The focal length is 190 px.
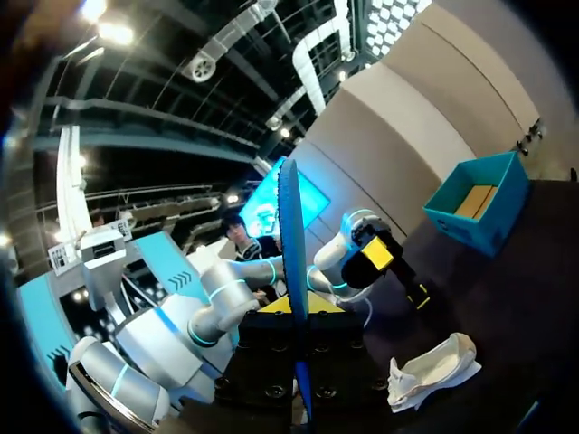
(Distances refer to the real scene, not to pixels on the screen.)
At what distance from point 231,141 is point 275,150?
1736 mm

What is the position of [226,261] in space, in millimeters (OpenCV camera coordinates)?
(-215, 112, 506)

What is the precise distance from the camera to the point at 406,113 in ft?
4.56

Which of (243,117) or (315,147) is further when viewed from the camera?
(243,117)

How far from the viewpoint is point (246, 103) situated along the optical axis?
181.26 inches

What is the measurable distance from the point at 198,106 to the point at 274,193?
142.98 inches

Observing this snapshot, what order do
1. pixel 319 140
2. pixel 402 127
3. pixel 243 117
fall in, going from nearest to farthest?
pixel 402 127, pixel 319 140, pixel 243 117

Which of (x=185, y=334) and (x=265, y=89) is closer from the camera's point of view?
(x=185, y=334)

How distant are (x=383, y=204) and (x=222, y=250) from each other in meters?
2.34

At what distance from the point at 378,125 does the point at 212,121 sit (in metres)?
4.53

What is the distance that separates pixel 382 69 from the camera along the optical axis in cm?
141.6

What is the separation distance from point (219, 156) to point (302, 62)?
3.57 m

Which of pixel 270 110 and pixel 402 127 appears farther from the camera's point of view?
pixel 270 110

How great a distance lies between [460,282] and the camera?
0.39 m

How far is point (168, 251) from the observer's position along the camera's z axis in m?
2.28

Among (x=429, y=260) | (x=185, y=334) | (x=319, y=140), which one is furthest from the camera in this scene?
(x=319, y=140)

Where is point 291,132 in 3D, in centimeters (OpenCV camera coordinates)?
(-37.3, -324.7, 632.5)

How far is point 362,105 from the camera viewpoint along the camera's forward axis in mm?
1431

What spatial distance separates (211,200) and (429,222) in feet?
20.56

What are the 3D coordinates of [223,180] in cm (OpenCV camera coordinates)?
(-274.9, -146.5, 611.3)

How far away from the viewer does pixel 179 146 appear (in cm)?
366.9

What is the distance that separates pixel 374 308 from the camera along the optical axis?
0.69m

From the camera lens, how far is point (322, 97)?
5.17m
